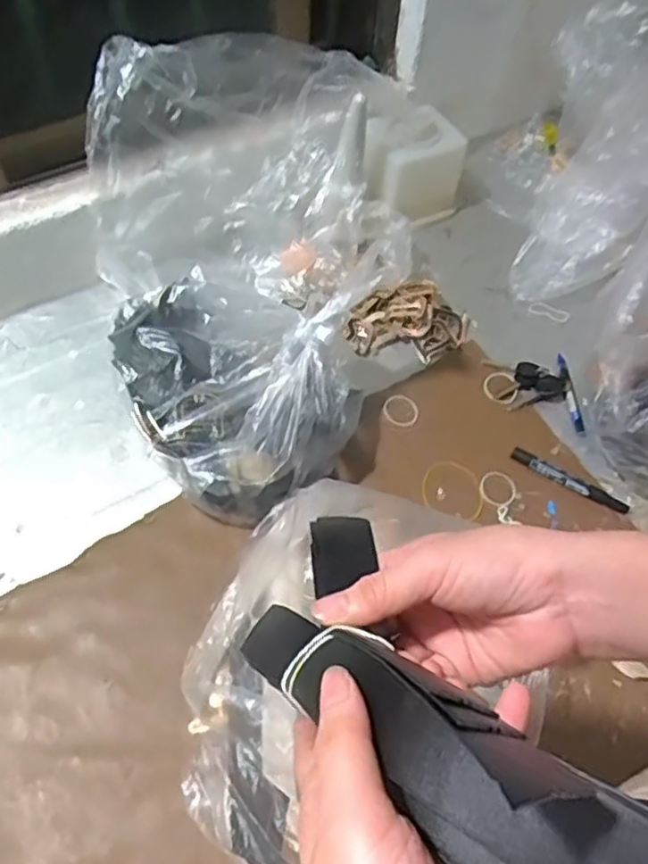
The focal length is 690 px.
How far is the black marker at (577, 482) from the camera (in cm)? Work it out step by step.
Edge pixels: (512, 452), (628, 511)
Physical span across the line of sight ~ 14.2 cm
Apparent span = sqrt((628 - 512)**2 + (511 - 452)**2) = 130 px
Distance from the camera = focal length * physical span / apparent span = 690 * 14.2 / 130 = 75.4 cm
